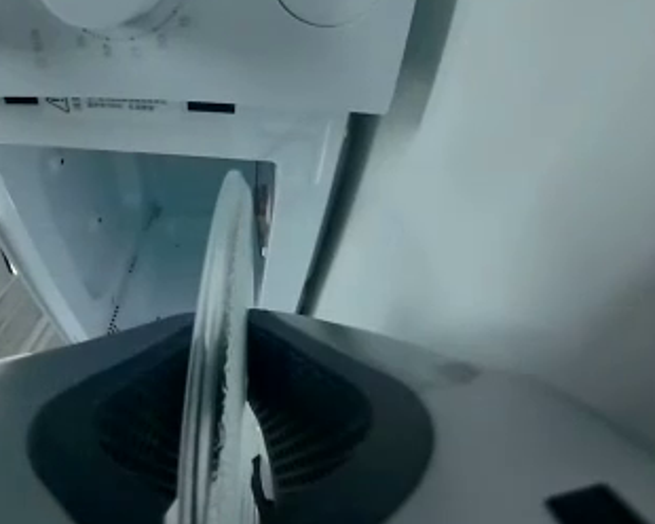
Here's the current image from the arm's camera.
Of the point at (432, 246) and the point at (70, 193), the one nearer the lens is the point at (432, 246).
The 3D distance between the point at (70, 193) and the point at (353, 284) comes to 27.2 centimeters.
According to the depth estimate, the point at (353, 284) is 20.0 centimeters from the camera.
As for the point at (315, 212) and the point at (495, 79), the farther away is the point at (315, 212).
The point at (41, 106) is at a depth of 10.1 centimeters.
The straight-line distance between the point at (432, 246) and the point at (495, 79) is 6.1 centimeters.
